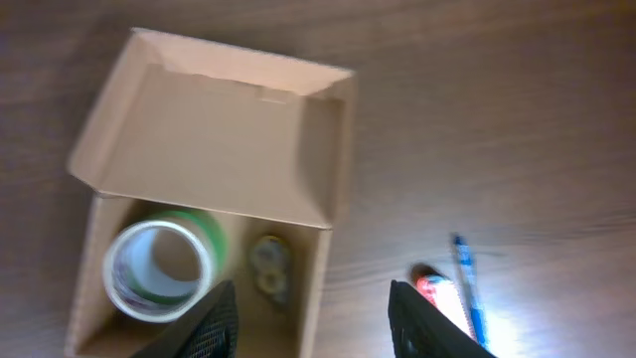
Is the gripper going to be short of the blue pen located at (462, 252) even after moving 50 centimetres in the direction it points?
No
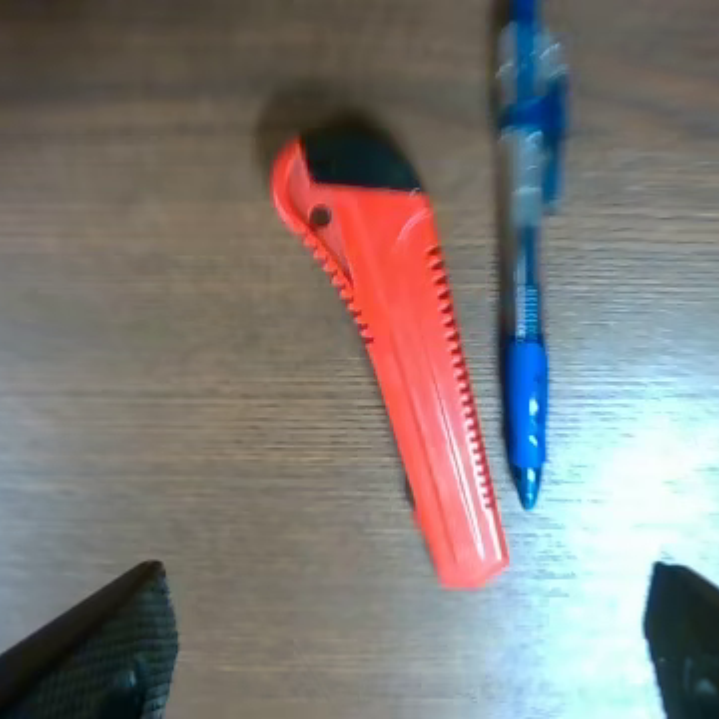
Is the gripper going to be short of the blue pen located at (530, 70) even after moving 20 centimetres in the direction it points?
No
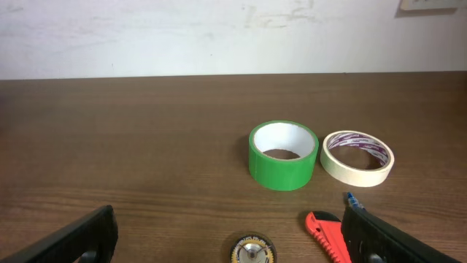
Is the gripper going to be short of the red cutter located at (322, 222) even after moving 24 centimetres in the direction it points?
No
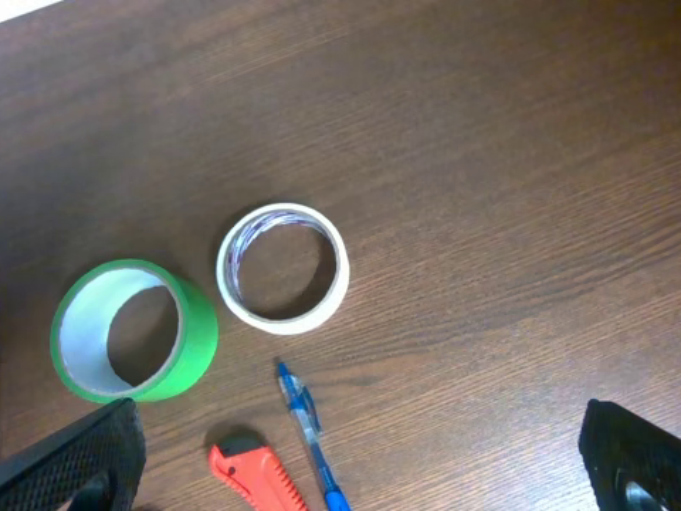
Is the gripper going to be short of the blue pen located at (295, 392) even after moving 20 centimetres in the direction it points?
No
